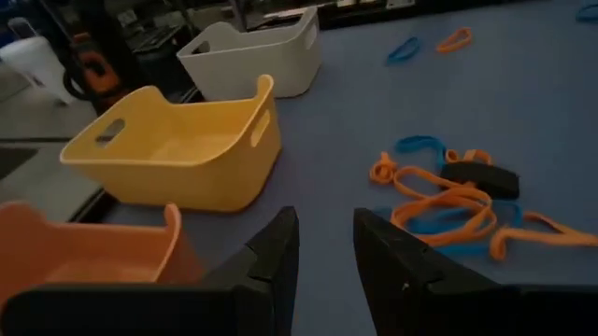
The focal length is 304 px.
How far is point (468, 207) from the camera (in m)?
0.230
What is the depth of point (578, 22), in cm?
39.6
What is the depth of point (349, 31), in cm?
56.8
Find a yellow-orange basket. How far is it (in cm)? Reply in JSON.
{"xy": [179, 144], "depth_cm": 40.5}
